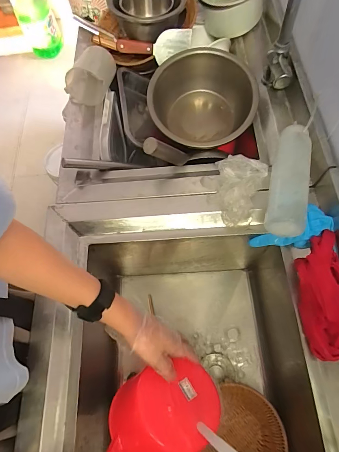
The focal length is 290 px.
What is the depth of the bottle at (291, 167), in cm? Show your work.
Edges: (315, 99), (302, 233)
True span ~ 25.2 cm
Span in the image = sqrt((315 - 302)**2 + (233 - 99)**2) = 135 px
Depth = focal length * true span / span in the image = 290 * 25.2 / 135 = 54.1 cm
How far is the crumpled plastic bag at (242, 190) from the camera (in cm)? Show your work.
Edges: (240, 154), (240, 225)
True span ~ 14.0 cm
Span in the image = 225 - 154 = 71 px
Depth = focal length * true span / span in the image = 290 * 14.0 / 71 = 57.2 cm
